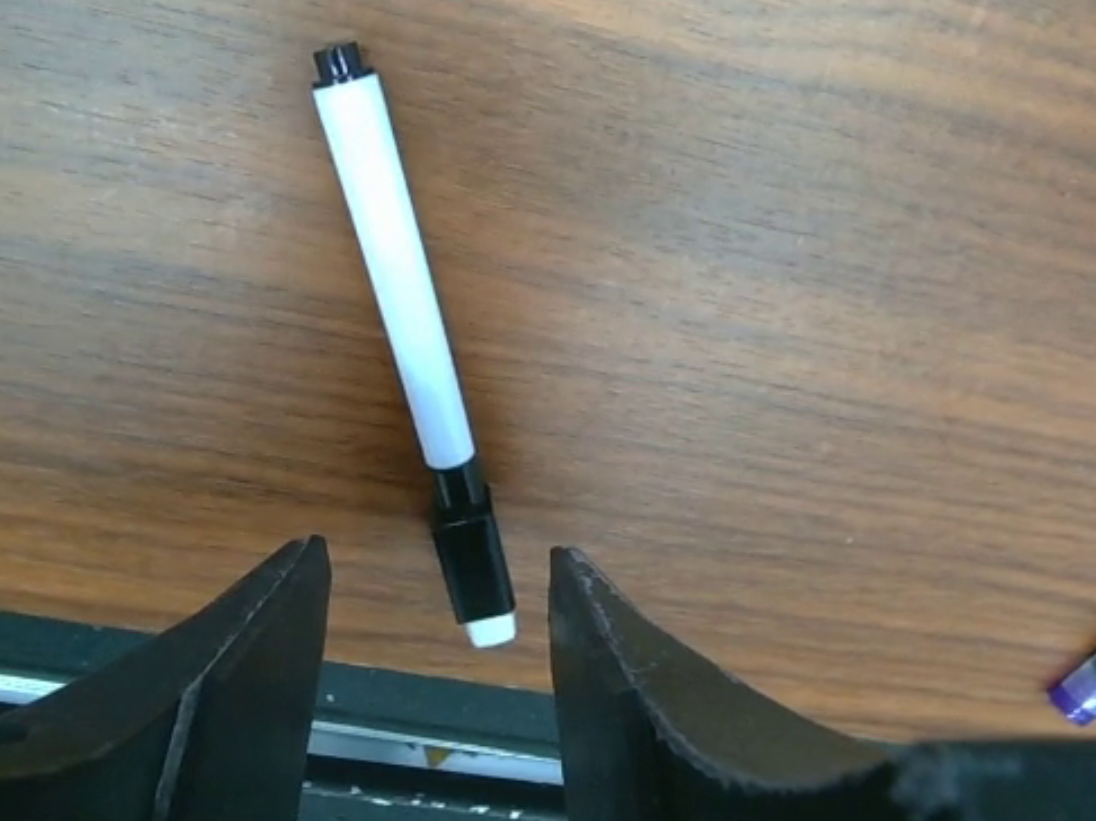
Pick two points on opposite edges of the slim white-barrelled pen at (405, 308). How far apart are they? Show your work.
Physical span: about 11.0 cm
Endpoints: (335, 47), (497, 643)
Span in pixels = sqrt((497 - 335)^2 + (643 - 47)^2) = 618 px
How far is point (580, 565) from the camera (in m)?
0.13
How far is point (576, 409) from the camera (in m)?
0.17
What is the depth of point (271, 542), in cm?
17.4
